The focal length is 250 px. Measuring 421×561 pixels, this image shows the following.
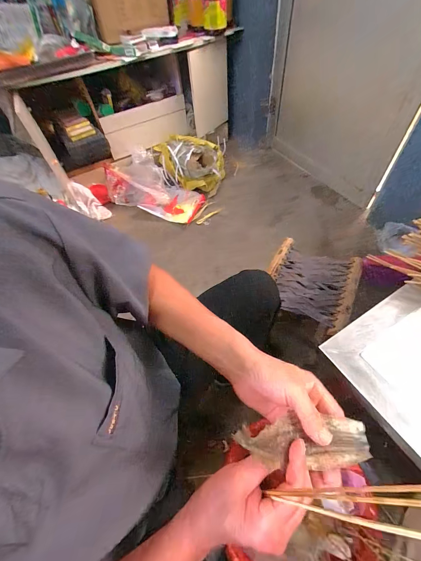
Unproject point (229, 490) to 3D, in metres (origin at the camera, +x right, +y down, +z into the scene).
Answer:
(0.018, 0.208, 0.248)

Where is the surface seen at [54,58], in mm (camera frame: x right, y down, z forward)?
(-609, -870, 980)

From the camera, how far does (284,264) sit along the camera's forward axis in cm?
76.1

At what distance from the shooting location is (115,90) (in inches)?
47.23

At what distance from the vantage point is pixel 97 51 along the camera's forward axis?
38.47 inches

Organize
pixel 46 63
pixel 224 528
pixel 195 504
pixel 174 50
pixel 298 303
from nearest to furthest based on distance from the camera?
1. pixel 224 528
2. pixel 195 504
3. pixel 298 303
4. pixel 46 63
5. pixel 174 50

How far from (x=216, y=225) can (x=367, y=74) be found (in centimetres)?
96.2

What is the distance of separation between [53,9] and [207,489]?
164.8 cm

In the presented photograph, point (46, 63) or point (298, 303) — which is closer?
point (298, 303)

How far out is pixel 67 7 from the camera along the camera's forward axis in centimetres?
101.2

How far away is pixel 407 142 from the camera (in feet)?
3.222

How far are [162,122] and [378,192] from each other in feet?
3.804

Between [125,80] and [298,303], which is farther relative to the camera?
[125,80]

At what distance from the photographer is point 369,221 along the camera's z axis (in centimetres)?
113.1

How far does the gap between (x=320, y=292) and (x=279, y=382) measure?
49.4cm

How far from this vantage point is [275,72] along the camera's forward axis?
1345 millimetres

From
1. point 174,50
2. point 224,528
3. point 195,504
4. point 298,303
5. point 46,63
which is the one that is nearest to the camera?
point 224,528

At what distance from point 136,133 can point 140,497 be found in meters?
1.445

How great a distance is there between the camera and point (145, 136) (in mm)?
1295

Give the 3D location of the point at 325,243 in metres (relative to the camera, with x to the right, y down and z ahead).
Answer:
(0.533, -0.169, 1.161)

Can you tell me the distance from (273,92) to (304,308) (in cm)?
136.9

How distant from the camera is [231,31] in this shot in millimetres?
1172
